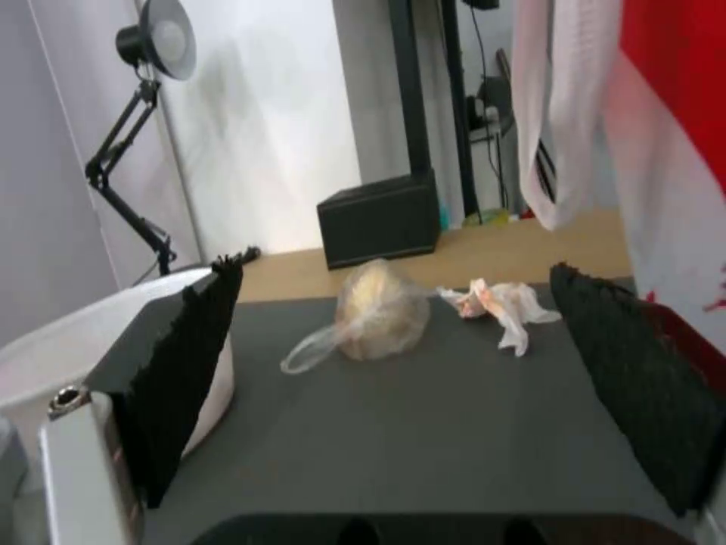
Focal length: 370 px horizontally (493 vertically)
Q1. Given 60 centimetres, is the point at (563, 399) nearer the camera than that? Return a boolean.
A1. true

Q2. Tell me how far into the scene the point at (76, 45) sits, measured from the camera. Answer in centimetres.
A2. 102.8 centimetres

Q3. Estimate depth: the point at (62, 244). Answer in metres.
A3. 1.063 metres

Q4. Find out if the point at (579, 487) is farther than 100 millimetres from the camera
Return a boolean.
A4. true

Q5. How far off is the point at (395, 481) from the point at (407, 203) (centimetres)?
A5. 42.9 centimetres

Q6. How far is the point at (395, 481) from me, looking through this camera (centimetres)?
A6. 24.4 centimetres

